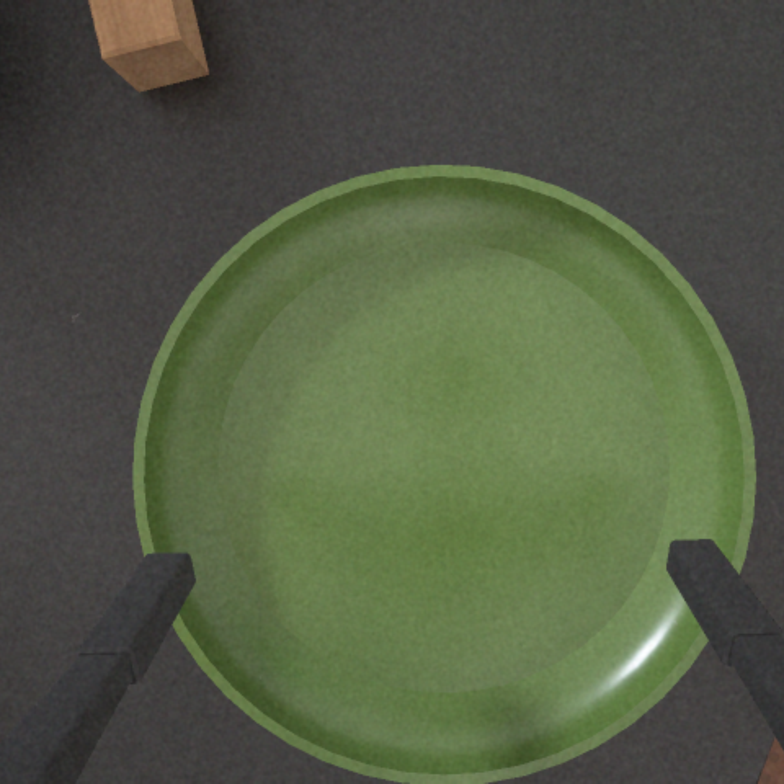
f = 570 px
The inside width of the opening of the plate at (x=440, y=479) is 13.3 centimetres.
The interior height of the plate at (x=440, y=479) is 1.3 centimetres.
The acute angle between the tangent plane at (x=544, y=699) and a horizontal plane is 34 deg.
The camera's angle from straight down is 7 deg.
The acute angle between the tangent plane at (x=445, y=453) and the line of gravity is 90 deg.
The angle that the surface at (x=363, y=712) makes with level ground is 37 deg.
